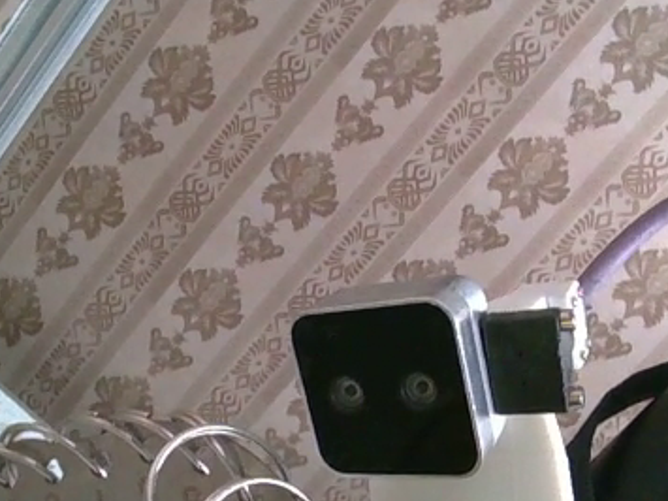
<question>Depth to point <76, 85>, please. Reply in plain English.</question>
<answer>Estimated at 0.669 m.</answer>
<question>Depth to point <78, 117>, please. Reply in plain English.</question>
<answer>Estimated at 0.671 m.</answer>
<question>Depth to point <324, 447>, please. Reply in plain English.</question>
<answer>Estimated at 0.172 m.</answer>
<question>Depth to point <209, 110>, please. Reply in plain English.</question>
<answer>Estimated at 0.653 m.</answer>
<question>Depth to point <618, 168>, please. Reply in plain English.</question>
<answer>Estimated at 0.608 m.</answer>
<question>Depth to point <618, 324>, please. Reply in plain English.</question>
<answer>Estimated at 0.620 m.</answer>
